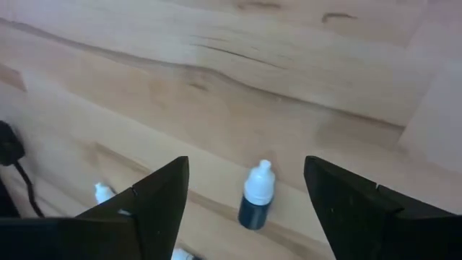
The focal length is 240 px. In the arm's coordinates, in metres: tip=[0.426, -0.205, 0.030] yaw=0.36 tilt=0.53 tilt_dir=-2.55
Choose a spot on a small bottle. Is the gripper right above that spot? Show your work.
Small bottle: at (258, 186)
Going straight down, the gripper lands at: (275, 139)
Gap right in the image ~ -0.003 m
Gap up in the image ~ -0.025 m
Image right, in the arm's axes = (cos(yaw), sin(yaw)) = (cos(0.36), sin(0.36)) = (0.936, 0.352)
Image up, in the arm's axes = (-sin(yaw), cos(yaw)) = (-0.352, 0.936)
Move = gap right * image right + gap up * image up = -0.003 * (0.936, 0.352) + (-0.025) * (-0.352, 0.936) = (0.006, -0.024) m
Target = tip + move = (0.426, -0.205) + (0.006, -0.024) = (0.432, -0.229) m
Length of the move = sqrt(0.006**2 + (-0.024)**2) = 0.025 m
Lined up (within 0.02 m)? 0.025 >= 0.02, so no
